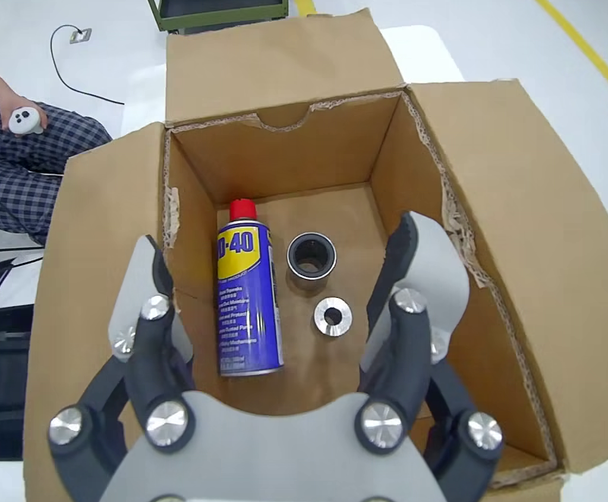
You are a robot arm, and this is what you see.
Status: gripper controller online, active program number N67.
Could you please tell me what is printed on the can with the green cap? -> The can's cap is actually red, and the visible part of its large lettering reads "D-40".
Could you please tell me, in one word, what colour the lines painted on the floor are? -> Yellow
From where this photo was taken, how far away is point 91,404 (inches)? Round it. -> 3
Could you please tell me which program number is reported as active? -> The active program number is N67.
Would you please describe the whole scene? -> A two-fingered gripper is held over an open cardboard box containing a spray can and two round metal parts with holes through their centres. Around the box there is a pale floor with painted lines, and a person in checked clothing is partly visible at the left, holding a white device.
